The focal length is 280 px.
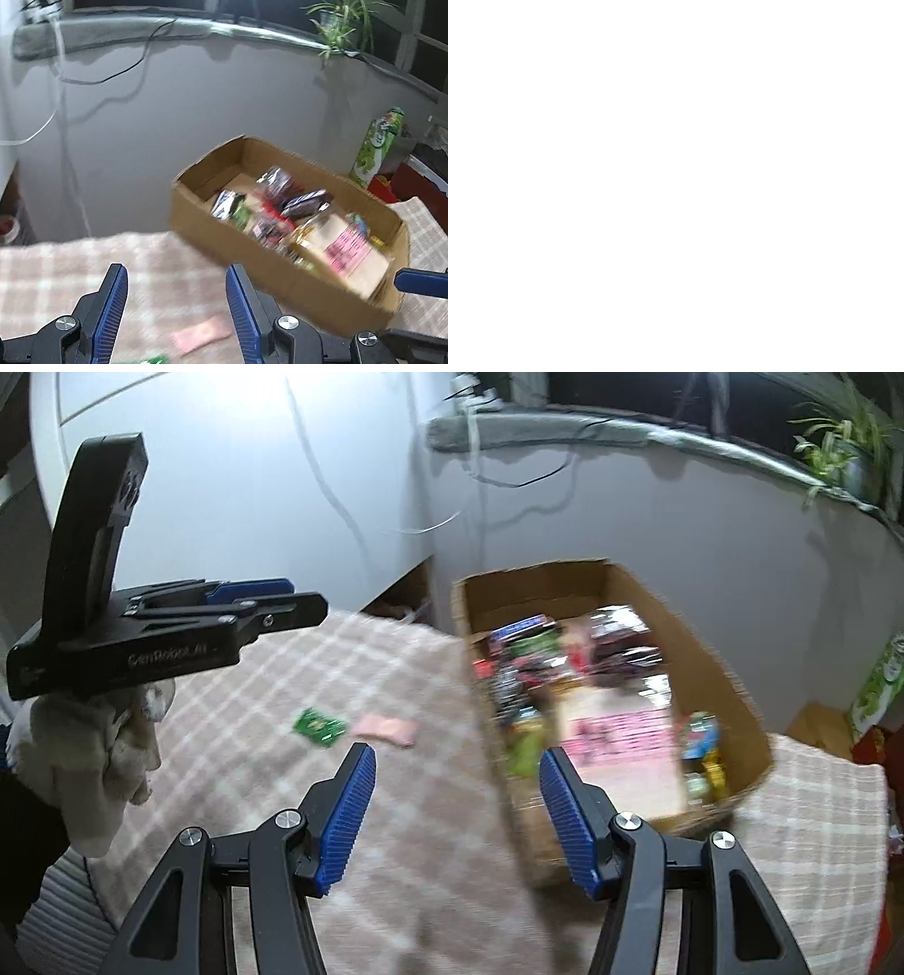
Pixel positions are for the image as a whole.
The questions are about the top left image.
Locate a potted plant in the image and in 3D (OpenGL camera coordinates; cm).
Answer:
[343,20], at (33.4, 42.6, -58.8)

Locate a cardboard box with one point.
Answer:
(196, 212)

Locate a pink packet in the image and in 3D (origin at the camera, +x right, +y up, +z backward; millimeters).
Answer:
(200, 335), at (-16, -128, -204)

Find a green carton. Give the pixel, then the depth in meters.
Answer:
[379, 145], 0.872 meters

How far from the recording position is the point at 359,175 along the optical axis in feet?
3.184

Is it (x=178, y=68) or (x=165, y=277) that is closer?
(x=165, y=277)

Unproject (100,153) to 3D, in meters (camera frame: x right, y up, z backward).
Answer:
(-0.300, 0.074, -0.623)

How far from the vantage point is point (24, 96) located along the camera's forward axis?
46.8 cm

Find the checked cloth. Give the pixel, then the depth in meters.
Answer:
(13,287), 0.189 meters

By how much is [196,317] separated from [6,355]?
19.2cm

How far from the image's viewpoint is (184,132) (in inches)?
26.43

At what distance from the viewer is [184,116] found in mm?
648

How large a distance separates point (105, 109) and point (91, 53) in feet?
0.449

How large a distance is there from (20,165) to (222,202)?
564 millimetres

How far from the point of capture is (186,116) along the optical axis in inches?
25.48

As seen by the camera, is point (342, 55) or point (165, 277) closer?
point (165, 277)

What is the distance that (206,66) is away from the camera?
0.593m

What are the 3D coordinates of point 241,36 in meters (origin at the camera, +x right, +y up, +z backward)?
(0.052, 0.335, -0.575)

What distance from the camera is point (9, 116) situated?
1.552ft

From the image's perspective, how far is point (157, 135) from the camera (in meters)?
0.652

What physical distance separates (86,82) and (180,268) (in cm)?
47.0

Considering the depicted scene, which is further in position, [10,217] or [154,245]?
[10,217]
